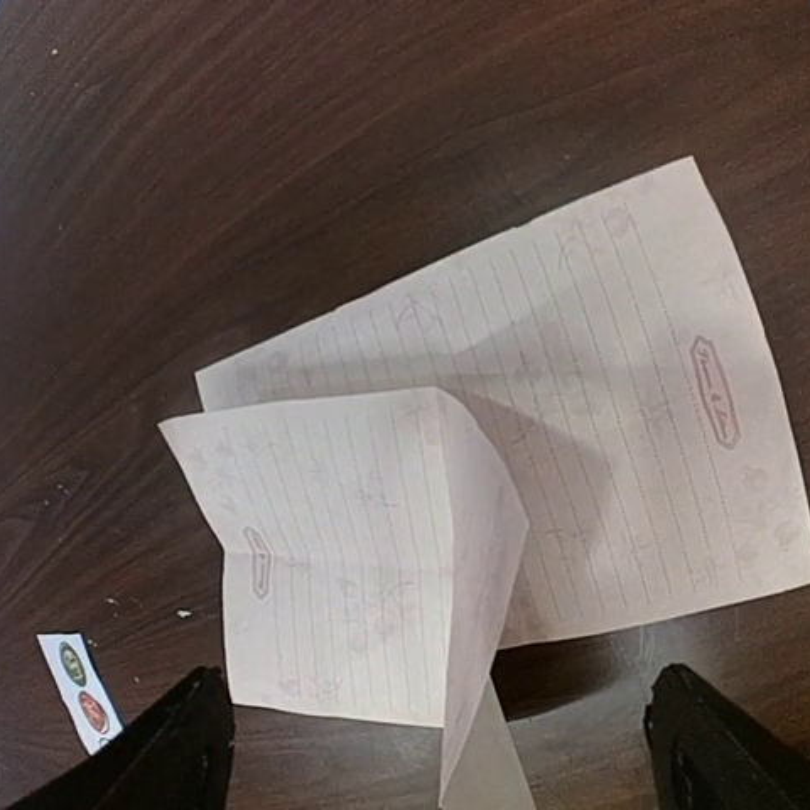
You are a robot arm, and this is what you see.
The gripper backs away from the paper at (95, 718) by moving to the right.
The green sticker at (73, 665) reaches the paper at (95, 718) after moving, by the camera's directions, 1.2 cm right, 3.7 cm down and 0.2 cm back.
